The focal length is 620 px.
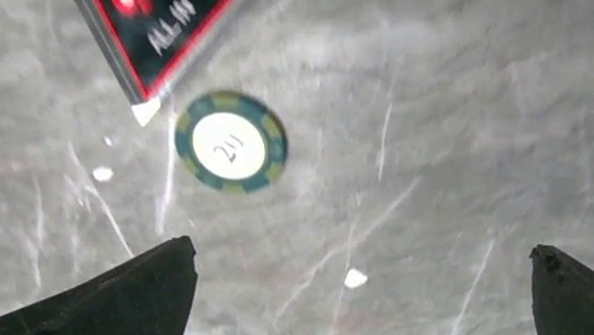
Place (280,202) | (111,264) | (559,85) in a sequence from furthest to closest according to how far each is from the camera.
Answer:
(111,264), (280,202), (559,85)

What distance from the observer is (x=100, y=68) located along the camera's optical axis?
8.80 inches

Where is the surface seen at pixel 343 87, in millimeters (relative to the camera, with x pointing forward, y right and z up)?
(209, 16, 27)

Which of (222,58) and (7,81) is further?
(7,81)

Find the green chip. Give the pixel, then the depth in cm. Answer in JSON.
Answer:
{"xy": [232, 141], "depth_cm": 22.7}

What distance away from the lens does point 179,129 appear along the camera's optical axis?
22.8 centimetres

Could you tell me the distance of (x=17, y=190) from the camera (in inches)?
10.19

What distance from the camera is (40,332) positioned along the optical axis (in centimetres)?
9.3

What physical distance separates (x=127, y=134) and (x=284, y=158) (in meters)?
0.058

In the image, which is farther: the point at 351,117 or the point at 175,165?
the point at 175,165

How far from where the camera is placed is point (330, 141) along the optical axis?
0.725ft

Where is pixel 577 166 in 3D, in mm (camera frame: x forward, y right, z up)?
(207, 99, 0)

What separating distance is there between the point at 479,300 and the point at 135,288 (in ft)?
0.549

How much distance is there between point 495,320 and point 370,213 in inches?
2.93

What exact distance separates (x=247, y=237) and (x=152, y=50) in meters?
0.083

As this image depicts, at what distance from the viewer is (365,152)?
0.724 ft

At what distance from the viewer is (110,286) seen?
0.369ft

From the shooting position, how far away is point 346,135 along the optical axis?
0.716ft
